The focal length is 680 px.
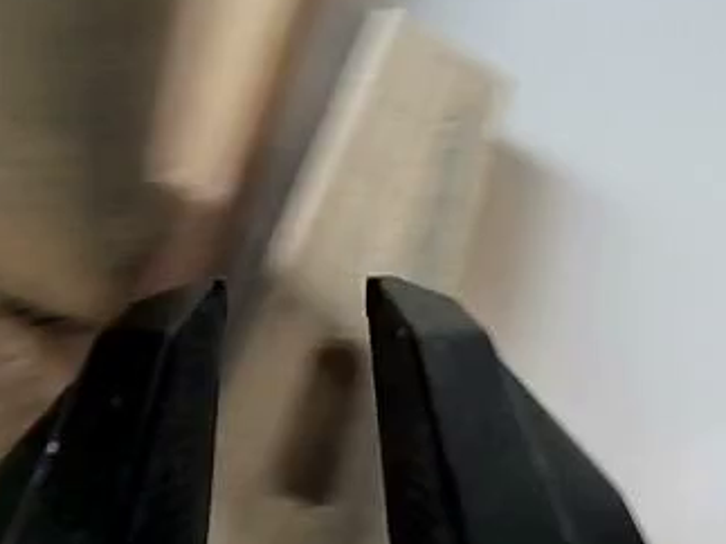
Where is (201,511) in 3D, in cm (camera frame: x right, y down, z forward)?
(-1.9, 2.8, 7.9)

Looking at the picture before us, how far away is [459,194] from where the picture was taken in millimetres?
146

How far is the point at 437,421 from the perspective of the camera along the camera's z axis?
0.219 ft

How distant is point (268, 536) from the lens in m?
0.104

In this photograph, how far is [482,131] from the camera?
15.5 cm

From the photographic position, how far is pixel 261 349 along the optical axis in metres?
0.118

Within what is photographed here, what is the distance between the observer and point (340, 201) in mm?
135

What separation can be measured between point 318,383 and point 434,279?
0.107ft

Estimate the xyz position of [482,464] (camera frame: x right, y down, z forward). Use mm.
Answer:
(11, 18, 64)

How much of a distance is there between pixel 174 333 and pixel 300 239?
56 mm

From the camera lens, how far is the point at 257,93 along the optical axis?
5.50 inches

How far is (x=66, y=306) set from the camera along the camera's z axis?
10.5 centimetres

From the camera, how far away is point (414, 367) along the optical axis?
0.073m

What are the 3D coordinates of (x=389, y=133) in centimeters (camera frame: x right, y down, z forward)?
(0.6, -3.0, 14.6)

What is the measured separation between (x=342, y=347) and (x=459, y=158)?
5.3cm
